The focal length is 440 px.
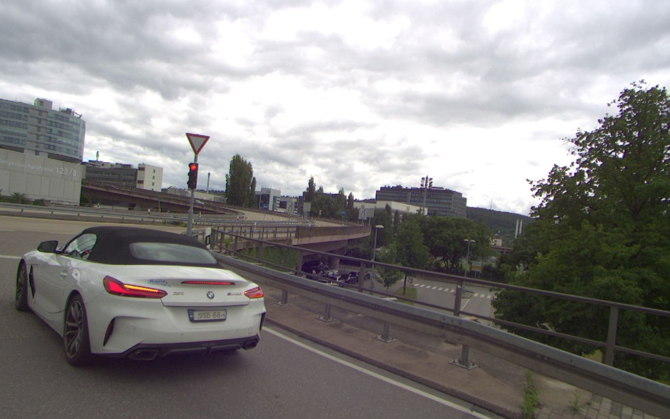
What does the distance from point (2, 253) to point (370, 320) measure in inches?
382

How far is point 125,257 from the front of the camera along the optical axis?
171 inches

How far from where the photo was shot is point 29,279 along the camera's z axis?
540 centimetres

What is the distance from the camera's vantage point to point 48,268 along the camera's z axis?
502 cm

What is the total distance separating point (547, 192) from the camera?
16.9 meters

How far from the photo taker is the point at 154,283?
387 centimetres

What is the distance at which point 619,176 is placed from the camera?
15.1 metres

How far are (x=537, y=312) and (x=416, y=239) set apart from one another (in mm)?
41179

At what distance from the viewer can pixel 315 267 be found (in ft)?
231

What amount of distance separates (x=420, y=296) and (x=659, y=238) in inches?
1847

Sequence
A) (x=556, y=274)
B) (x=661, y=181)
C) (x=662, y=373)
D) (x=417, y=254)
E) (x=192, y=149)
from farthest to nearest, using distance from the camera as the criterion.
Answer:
(x=417, y=254), (x=192, y=149), (x=556, y=274), (x=661, y=181), (x=662, y=373)

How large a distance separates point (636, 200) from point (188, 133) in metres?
16.2

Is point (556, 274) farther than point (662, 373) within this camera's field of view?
Yes

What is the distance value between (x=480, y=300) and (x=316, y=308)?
2346 inches

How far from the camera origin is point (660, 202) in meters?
16.2

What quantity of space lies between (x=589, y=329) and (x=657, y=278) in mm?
3963

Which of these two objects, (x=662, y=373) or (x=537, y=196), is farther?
(x=537, y=196)

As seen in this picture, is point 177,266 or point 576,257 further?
point 576,257

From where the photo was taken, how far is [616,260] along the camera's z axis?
14.5 metres

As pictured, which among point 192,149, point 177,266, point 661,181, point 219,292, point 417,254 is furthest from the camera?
point 417,254

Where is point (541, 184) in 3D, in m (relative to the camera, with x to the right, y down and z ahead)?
(7.96, -0.92, 16.87)

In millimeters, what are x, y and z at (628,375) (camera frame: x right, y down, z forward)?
(8397, 4581, 12149)

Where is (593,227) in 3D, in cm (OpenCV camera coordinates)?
(796, 55, 1338)
